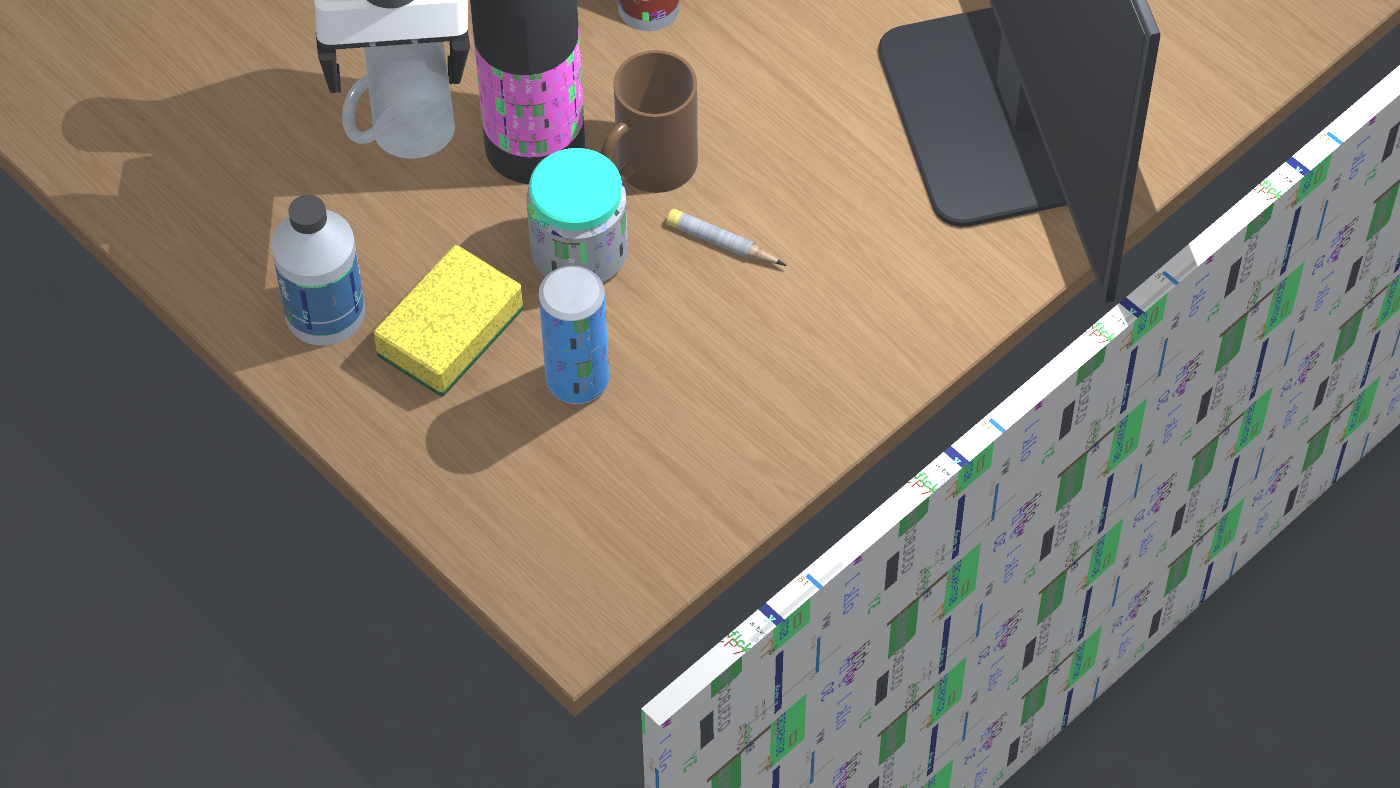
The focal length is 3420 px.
the surface at (x=769, y=51) camera distance	10.0 ft
depth at the mug seen at (x=404, y=100)	9.0 ft
sensor-to-bottle seen at (x=318, y=273) distance	9.1 ft
measured distance the marker seen at (x=719, y=236) to the bottle seen at (x=318, y=273)	1.2 ft
